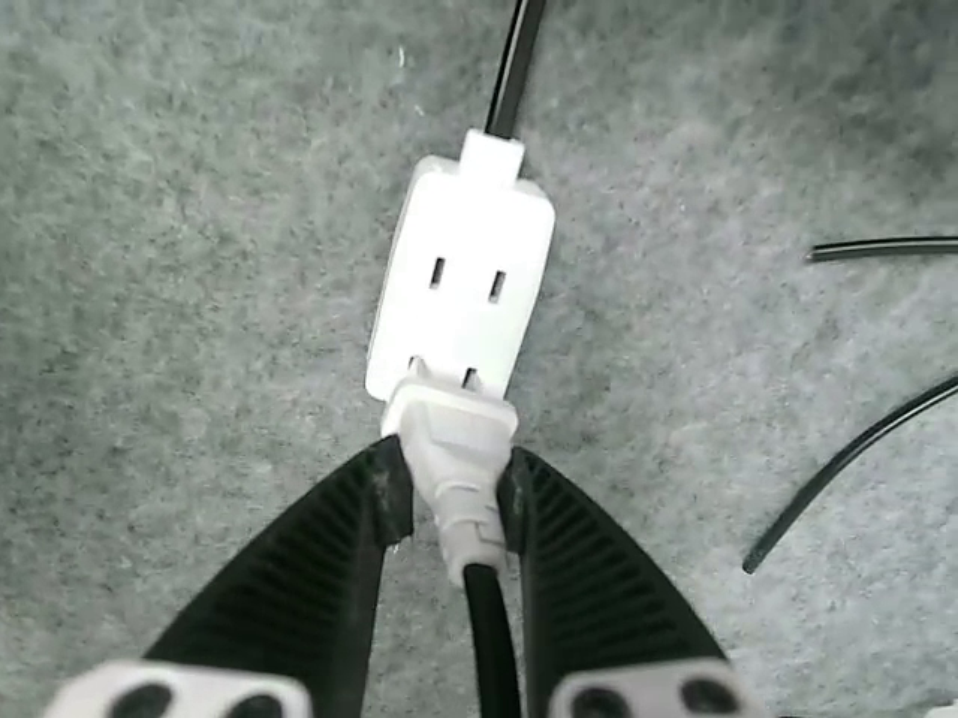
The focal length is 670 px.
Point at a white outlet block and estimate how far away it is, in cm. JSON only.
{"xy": [466, 268], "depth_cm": 12.6}
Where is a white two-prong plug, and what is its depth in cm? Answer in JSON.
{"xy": [449, 443], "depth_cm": 12.1}
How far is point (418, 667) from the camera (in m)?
0.205
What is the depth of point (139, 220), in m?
0.137
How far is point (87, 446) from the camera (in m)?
0.158
